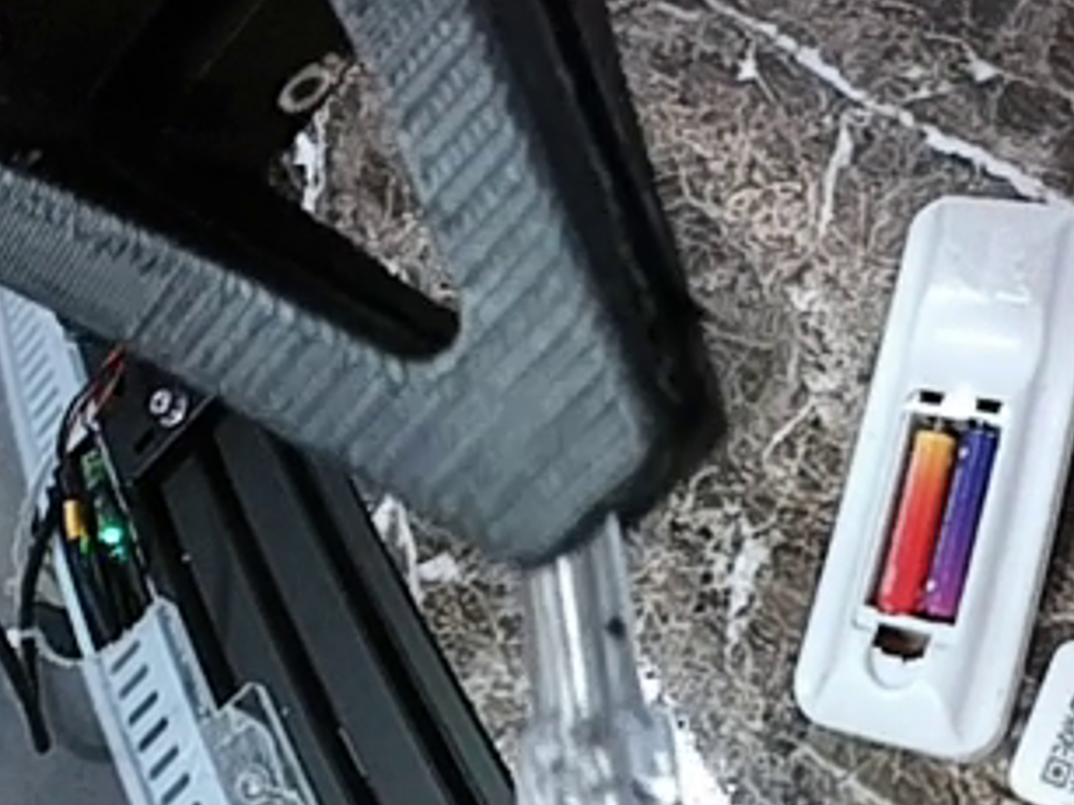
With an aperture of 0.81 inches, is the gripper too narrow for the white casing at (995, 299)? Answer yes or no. yes
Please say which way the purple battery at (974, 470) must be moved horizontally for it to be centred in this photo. left
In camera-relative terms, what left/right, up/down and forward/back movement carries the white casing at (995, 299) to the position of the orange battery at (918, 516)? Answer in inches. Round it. 1 inch to the left, 2 inches down, 0 inches back
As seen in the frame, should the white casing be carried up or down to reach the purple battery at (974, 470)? down
